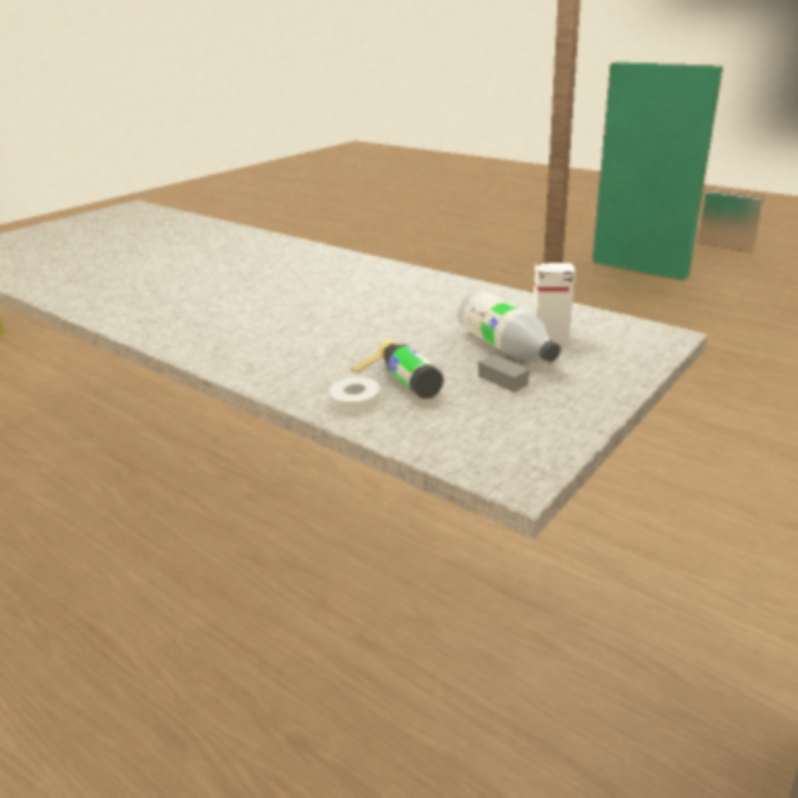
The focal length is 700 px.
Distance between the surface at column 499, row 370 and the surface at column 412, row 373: 124 millimetres
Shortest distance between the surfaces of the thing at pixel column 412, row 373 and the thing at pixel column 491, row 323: 121 millimetres
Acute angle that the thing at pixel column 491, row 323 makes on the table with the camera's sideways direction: 60°
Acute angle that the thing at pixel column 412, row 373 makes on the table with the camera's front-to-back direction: 26°
